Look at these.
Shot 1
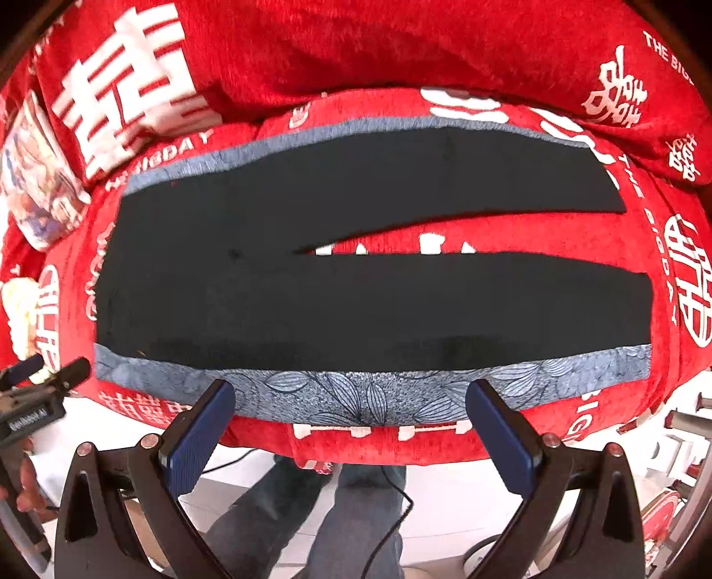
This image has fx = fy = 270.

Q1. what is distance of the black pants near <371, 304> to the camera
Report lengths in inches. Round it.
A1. about 10 in

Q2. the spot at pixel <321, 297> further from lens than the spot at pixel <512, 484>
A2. yes

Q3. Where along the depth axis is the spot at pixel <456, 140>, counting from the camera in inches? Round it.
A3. about 11 in

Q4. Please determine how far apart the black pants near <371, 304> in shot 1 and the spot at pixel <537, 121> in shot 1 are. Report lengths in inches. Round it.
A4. about 15 in

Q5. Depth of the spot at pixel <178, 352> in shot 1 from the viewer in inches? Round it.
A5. about 11 in

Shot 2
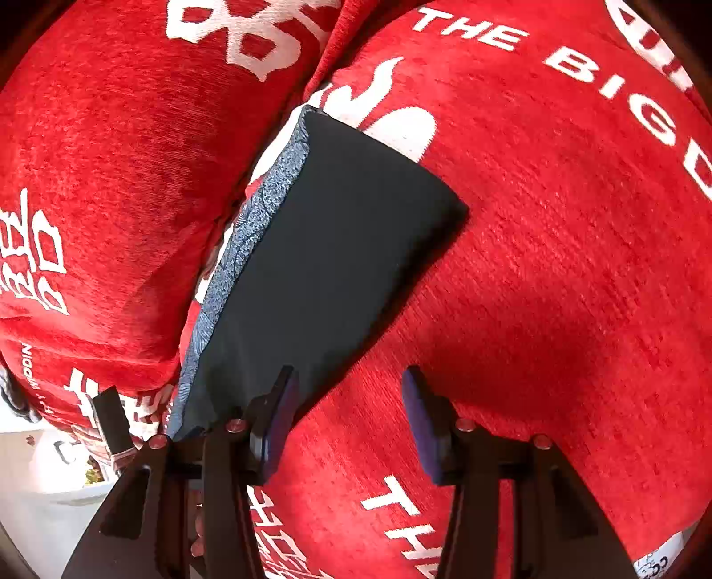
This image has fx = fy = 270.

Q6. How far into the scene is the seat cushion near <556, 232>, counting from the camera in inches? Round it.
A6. about 3 in

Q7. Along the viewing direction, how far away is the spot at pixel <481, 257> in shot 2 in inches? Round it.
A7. about 4 in

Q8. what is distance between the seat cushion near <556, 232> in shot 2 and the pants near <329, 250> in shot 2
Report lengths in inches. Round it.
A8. about 5 in

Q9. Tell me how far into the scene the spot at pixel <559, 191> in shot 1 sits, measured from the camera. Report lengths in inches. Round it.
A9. about 10 in

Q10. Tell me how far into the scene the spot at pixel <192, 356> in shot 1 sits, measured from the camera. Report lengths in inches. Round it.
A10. about 11 in

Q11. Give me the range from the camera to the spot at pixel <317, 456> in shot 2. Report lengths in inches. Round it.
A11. about 7 in

